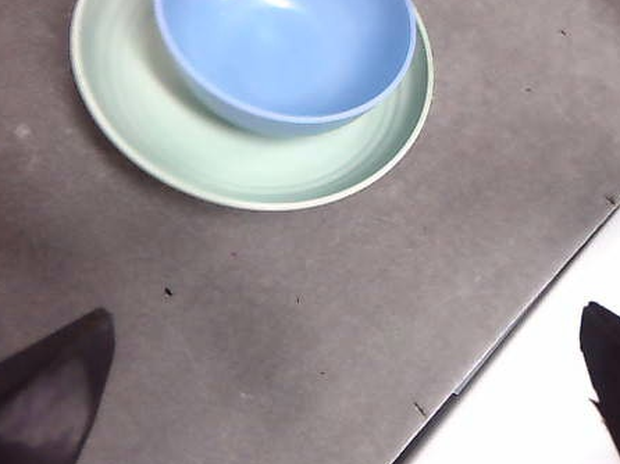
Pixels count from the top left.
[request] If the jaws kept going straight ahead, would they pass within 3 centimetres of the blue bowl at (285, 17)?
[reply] No.
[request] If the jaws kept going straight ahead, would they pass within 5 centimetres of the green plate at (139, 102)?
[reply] No.
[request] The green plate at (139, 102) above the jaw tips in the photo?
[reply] Yes.
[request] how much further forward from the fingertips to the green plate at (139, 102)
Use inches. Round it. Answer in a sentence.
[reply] For the fingertips to be even with the green plate at (139, 102), the arm must advance 11 inches.
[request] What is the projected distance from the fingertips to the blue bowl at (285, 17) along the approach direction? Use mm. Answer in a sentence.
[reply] The fingertips would draw even with the blue bowl at (285, 17) after a forward move of 338 millimetres.
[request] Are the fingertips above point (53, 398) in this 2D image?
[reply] Yes.
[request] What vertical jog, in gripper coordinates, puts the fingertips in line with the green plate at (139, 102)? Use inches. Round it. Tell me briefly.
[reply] The gripper should go 1 inch down.
